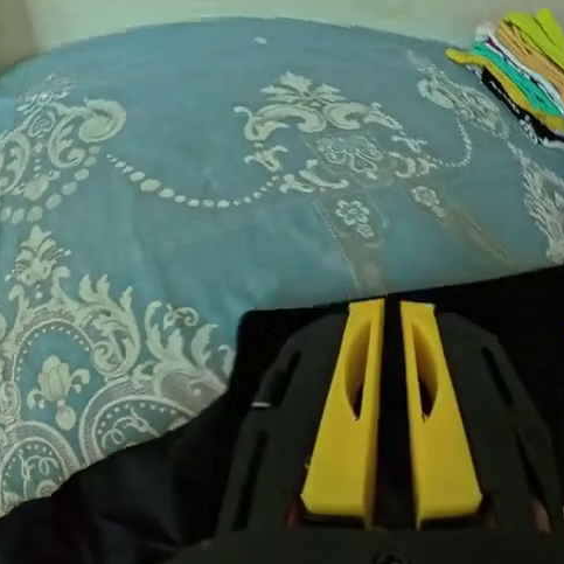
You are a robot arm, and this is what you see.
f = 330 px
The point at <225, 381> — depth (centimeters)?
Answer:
30.2cm
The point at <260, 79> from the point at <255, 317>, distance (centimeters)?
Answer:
46.5cm
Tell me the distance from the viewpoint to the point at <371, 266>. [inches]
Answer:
15.1in
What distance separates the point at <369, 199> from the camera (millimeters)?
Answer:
442mm
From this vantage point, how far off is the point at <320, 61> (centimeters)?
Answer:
63.2cm
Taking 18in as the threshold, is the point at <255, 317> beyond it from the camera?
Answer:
no
